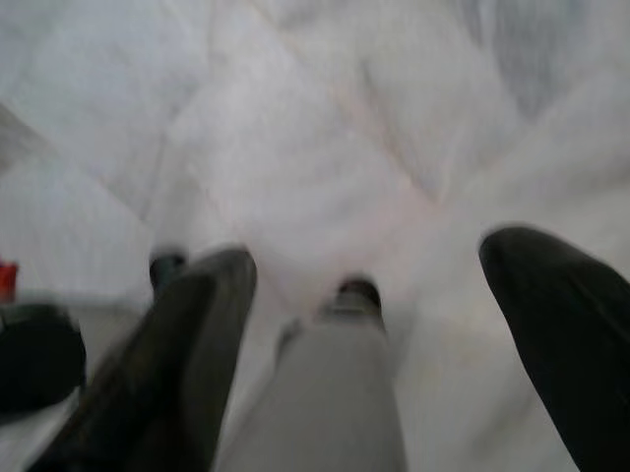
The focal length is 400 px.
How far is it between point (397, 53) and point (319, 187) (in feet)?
0.763

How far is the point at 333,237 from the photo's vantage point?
0.629 m

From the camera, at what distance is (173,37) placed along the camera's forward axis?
2.077 feet

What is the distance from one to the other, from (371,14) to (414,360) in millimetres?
536

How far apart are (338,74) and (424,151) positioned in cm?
17.8

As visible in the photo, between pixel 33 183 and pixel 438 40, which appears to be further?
pixel 33 183

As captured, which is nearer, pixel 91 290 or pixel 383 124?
pixel 383 124

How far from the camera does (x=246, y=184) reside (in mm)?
640

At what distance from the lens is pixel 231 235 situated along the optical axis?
0.649m

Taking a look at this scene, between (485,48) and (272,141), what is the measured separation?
0.348 meters

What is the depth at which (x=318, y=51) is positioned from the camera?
0.609 meters

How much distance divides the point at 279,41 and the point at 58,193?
0.449 meters

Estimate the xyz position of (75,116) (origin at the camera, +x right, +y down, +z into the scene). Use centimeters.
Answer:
(-39.4, -19.3, 66.4)

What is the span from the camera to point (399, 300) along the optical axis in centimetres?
62.2

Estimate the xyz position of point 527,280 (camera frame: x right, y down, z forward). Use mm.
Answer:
(44, 10, 80)

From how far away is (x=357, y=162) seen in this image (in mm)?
616

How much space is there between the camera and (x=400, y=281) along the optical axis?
620 mm

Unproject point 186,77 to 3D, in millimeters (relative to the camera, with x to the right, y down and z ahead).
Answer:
(-199, -247, 635)

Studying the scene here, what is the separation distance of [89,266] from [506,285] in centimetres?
73.2

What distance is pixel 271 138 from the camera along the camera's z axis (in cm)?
62.8
